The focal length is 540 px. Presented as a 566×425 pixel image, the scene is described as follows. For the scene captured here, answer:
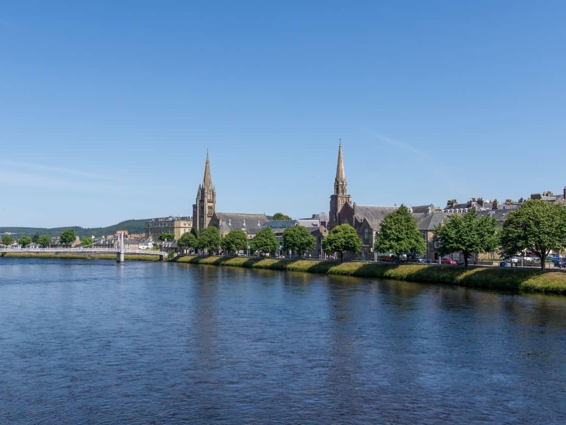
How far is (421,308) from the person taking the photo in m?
59.0

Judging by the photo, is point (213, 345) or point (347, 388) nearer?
point (347, 388)

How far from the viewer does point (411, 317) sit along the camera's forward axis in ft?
173

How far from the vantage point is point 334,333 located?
1801 inches

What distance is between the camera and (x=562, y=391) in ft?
97.4

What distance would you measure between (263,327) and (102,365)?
1695 cm

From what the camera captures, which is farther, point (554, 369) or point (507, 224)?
point (507, 224)

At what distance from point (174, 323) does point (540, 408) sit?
3301 centimetres

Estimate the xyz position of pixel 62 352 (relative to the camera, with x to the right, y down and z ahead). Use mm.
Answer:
(-15914, 10058, 38622)

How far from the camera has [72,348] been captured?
39849 millimetres

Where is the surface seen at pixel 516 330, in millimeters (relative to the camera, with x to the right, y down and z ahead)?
(19263, 9752, 45382)

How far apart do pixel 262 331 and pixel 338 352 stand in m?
9.76

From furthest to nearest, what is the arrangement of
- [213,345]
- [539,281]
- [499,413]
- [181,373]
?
[539,281] → [213,345] → [181,373] → [499,413]

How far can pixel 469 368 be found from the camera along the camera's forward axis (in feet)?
112

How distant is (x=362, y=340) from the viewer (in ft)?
140

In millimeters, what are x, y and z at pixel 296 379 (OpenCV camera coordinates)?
(759, 9833, 32003)

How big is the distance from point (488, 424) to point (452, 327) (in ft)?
76.4

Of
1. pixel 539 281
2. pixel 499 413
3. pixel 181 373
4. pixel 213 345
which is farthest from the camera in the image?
pixel 539 281

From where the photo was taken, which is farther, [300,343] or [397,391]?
[300,343]

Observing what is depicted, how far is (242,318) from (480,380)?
88.4 ft

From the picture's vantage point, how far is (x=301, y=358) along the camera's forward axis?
122 ft

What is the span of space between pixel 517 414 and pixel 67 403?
73.7ft

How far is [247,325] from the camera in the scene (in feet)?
163
